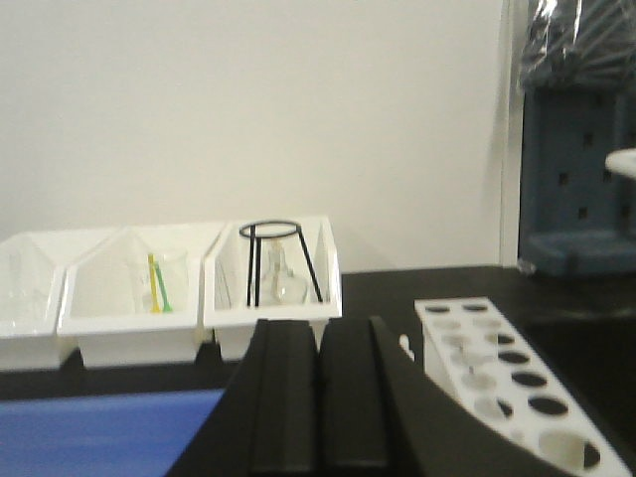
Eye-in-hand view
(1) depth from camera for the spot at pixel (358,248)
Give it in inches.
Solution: 32.8 inches.
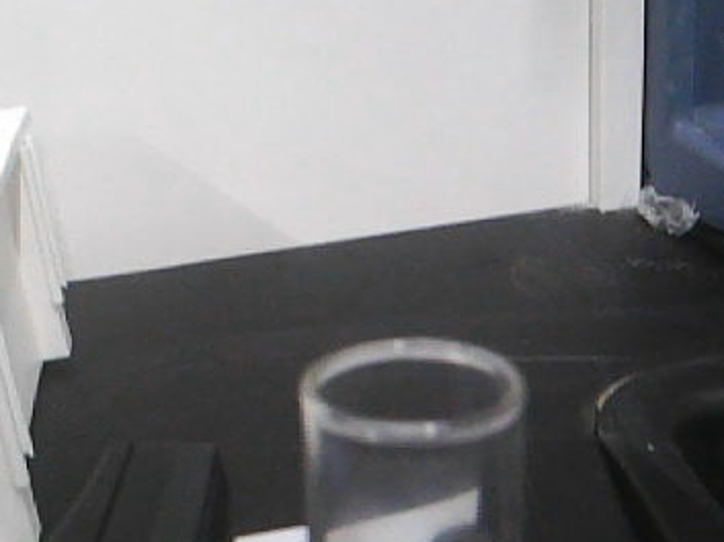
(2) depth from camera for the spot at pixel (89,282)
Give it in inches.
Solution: 21.8 inches.
